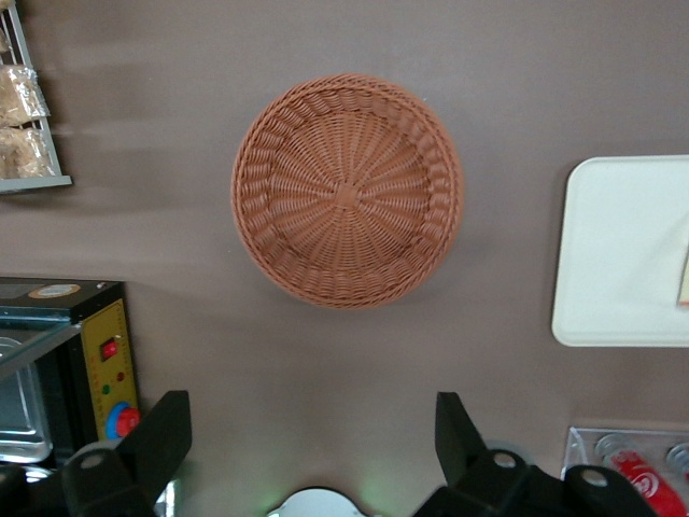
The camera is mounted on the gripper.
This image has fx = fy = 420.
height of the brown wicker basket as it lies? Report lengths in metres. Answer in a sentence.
I'd say 0.060 m.
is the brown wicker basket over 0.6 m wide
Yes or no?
No.
